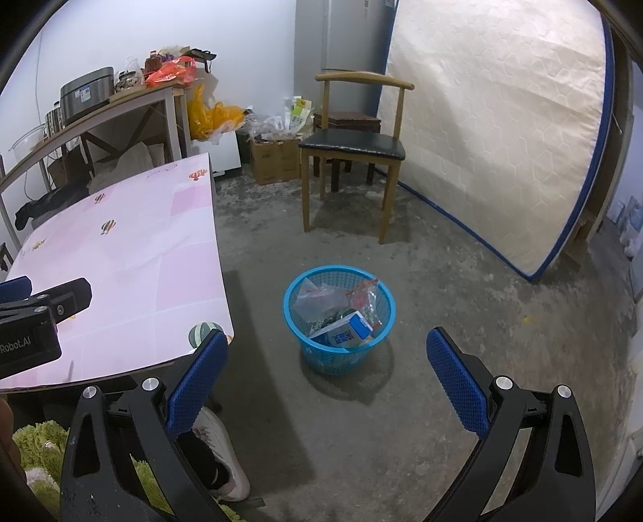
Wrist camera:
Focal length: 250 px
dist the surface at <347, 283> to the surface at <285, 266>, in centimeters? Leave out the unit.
36.4
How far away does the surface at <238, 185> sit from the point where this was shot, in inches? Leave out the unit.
56.3
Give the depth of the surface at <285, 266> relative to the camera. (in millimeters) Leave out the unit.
919
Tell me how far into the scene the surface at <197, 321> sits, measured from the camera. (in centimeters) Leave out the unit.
19.4
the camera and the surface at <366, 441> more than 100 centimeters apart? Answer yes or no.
no
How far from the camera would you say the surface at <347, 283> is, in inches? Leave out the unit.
24.6
